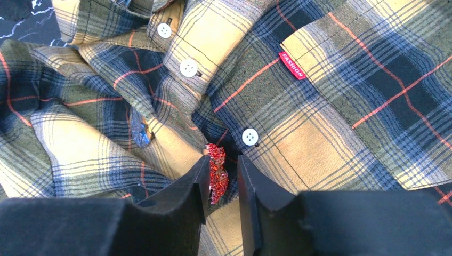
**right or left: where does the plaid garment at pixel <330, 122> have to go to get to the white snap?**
left

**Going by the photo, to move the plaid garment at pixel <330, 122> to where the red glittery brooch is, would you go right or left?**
left

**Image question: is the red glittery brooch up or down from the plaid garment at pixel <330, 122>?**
down

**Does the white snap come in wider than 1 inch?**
no

